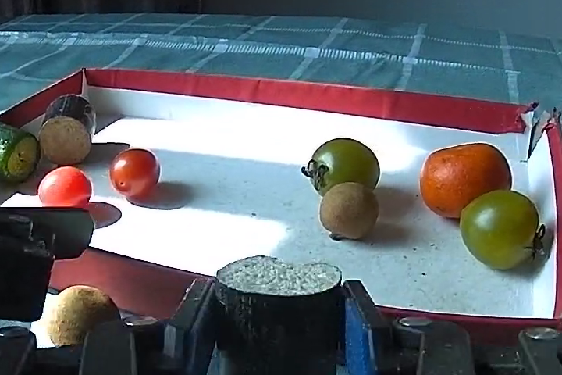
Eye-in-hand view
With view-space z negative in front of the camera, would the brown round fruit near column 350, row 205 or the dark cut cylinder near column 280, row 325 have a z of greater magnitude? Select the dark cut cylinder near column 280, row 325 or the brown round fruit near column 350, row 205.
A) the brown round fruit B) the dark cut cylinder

A)

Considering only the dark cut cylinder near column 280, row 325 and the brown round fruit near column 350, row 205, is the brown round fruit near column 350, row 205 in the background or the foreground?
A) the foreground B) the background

B)

